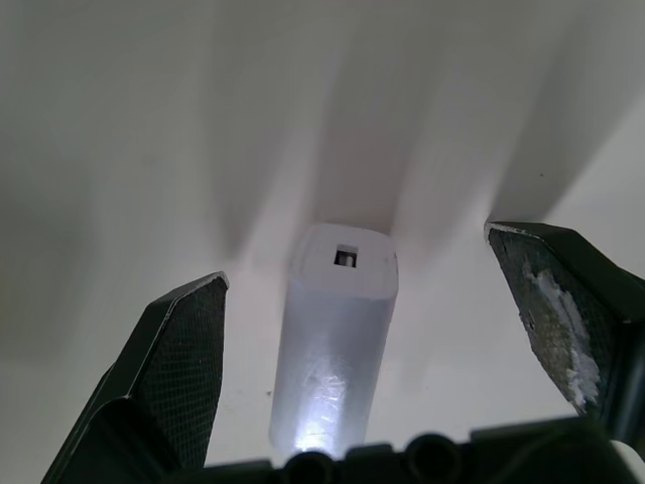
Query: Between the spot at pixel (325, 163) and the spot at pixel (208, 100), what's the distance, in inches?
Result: 1.3 in
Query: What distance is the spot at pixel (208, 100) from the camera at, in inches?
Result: 3.8 in
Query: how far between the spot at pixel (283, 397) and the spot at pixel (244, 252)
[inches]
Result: 1.6 in
